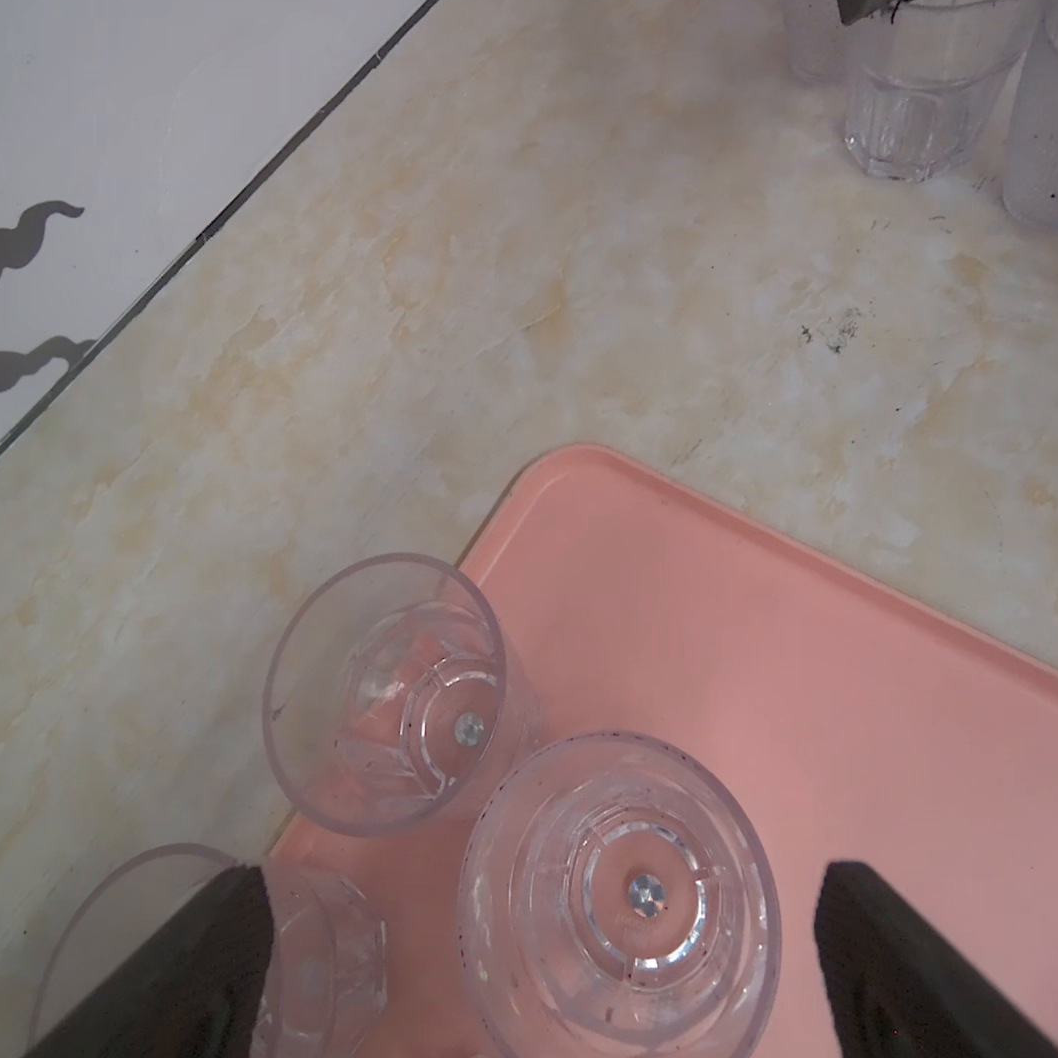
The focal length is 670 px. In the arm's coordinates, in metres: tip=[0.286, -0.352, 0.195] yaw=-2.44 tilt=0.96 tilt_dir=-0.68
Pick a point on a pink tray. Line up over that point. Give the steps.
Pink tray: at (900, 747)
Going straight down, the gripper lands at: (655, 898)
Gap right in the image ~ 0.095 m
Gap up in the image ~ 0.046 m
Image right, in the arm's axes = (cos(yaw), sin(yaw)) = (cos(-2.44), sin(-2.44)) = (-0.764, -0.645)
Image up, in the arm's axes = (-sin(yaw), cos(yaw)) = (0.645, -0.764)
Move = gap right * image right + gap up * image up = 0.095 * (-0.764, -0.645) + 0.046 * (0.645, -0.764) = (-0.043, -0.096) m
New position = tip + move = (0.286, -0.352) + (-0.043, -0.096) = (0.243, -0.448) m
Length of the move = sqrt((-0.043)**2 + (-0.096)**2) = 0.105 m
Lined up to begin with (within 0.02 m)? 0.105 >= 0.02, so no
